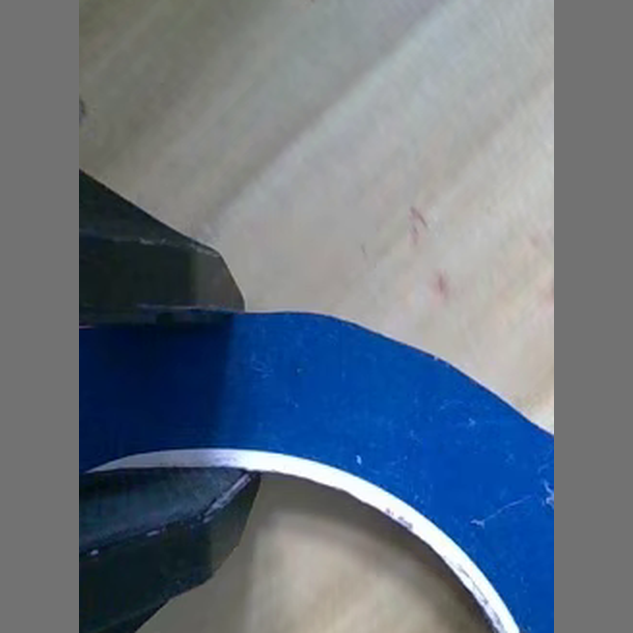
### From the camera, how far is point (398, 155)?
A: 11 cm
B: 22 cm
A

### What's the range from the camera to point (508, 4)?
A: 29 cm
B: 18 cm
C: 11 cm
C

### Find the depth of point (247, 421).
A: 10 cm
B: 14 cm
A

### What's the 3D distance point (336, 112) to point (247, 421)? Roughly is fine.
5 cm.

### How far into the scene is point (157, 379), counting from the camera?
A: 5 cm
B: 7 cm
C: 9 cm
C

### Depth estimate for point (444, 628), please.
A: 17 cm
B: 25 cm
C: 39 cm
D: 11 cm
D

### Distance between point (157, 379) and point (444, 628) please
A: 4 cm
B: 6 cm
B

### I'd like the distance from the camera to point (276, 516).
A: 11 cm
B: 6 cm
A

